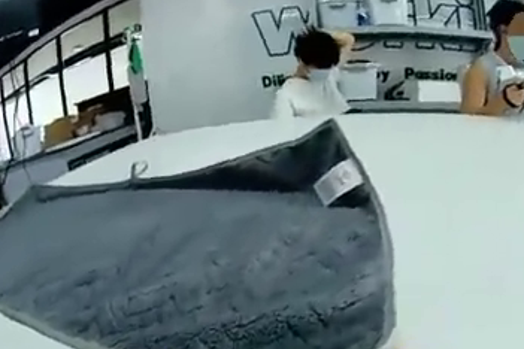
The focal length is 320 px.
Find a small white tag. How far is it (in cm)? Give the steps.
Location: (342, 178)
Endpoints: (317, 194), (357, 169)
Apparent size = √((357 - 317)² + (194 - 169)²) = 47 px
Actual size ≈ 5.3 cm
Depth = focal length · actual size / apparent size = 320 · 5.3 / 47 = 36.1 cm
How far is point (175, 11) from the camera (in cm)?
253.6
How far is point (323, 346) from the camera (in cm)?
16.1
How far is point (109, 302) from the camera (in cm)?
20.8
